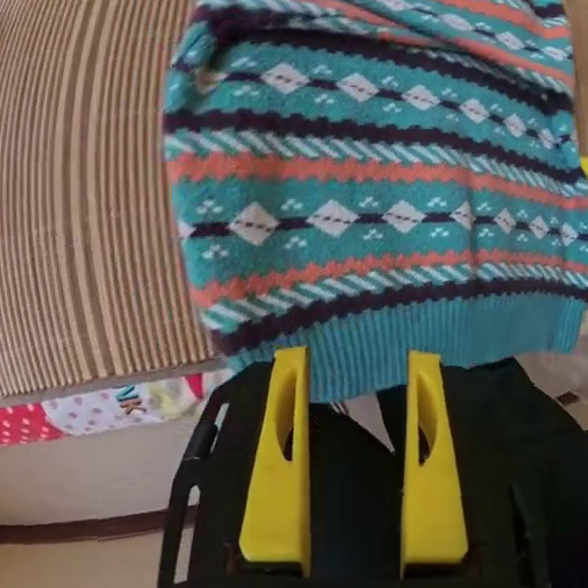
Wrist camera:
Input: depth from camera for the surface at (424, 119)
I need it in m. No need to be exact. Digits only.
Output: 0.32
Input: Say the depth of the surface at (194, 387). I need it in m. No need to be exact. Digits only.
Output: 0.31
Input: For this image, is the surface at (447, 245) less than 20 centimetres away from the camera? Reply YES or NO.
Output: NO
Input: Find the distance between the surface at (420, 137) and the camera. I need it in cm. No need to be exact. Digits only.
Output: 32
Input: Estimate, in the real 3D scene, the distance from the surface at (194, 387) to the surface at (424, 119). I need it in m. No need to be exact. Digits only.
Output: 0.37
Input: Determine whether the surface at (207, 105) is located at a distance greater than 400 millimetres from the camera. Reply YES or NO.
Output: NO
